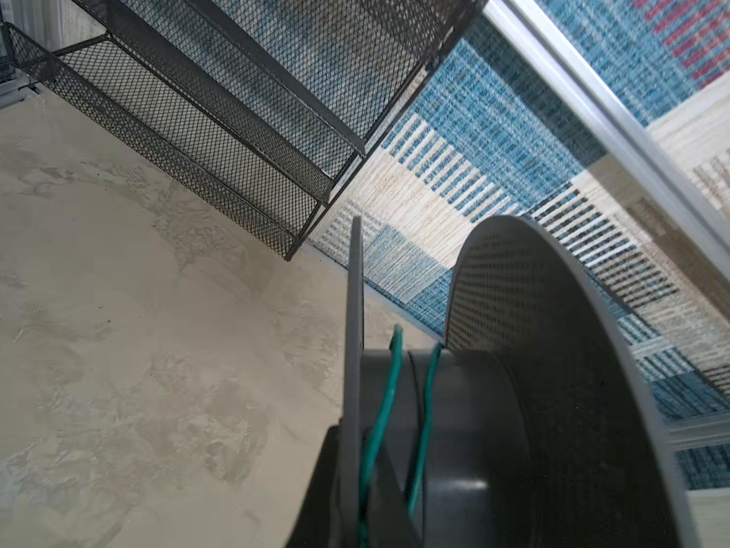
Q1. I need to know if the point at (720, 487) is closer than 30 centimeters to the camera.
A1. no

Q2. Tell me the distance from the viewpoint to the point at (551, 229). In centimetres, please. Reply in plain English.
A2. The point at (551, 229) sits about 46.1 centimeters away.

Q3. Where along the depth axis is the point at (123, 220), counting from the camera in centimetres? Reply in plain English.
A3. 37.7 centimeters, roughly.

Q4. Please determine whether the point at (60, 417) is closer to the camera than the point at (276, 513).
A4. yes

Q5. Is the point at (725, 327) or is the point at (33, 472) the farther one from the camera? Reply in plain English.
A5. The point at (725, 327) lies farther out.

